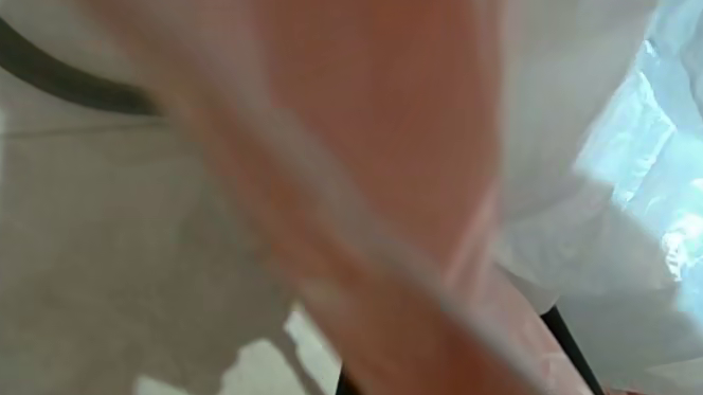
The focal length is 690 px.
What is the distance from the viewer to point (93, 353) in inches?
16.56

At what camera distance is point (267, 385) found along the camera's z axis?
0.42 meters

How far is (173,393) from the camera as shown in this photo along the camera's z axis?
42.5 cm

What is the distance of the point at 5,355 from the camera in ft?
1.39

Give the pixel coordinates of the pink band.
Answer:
(374, 186)

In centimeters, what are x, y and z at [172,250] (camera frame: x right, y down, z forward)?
(-10.4, 3.1, 40.5)

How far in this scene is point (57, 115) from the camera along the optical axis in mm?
388

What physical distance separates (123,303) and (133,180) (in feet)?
0.25

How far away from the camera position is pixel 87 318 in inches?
16.37

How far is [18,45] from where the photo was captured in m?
0.38

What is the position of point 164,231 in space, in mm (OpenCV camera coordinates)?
(-107, 20, 403)

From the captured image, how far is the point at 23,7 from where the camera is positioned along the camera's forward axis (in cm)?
37.6
